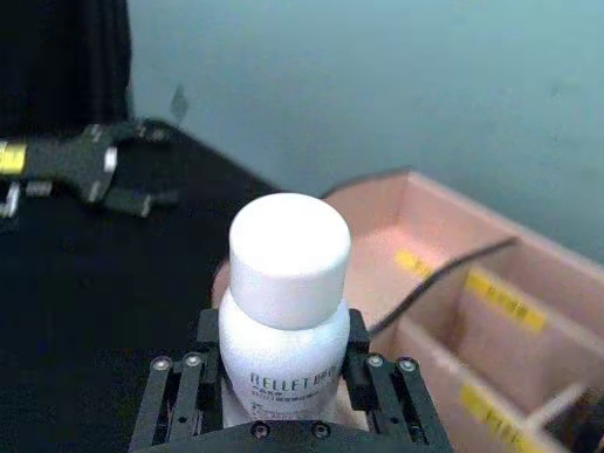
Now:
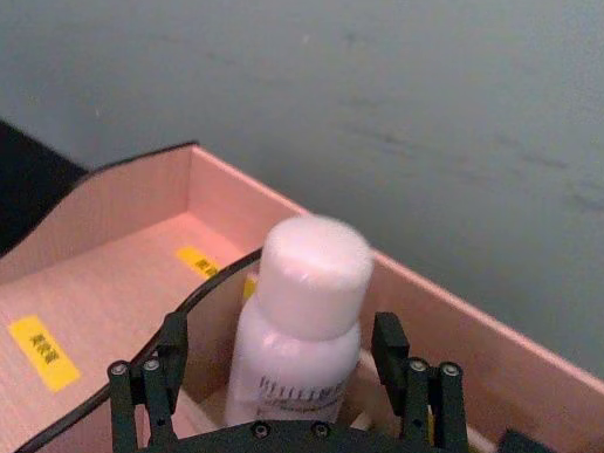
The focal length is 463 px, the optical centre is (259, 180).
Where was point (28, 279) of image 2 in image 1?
hidden
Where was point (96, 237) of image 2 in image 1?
hidden
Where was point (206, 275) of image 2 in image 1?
[421, 272]
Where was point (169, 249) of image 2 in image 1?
[387, 250]
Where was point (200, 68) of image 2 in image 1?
[406, 110]
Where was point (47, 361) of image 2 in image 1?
hidden
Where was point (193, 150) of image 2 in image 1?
[409, 173]
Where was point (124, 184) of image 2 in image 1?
[358, 196]
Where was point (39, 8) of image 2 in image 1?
[265, 63]
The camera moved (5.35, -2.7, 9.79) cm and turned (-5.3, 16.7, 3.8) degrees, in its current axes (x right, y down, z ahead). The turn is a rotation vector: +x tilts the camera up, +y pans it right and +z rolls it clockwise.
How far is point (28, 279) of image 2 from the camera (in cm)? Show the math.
Same point in image 1: hidden, so can't triangulate
Depth by eye ≈ 26.2 cm
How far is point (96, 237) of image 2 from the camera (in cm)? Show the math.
Same point in image 1: hidden, so can't triangulate
Depth by eye ≈ 29.1 cm
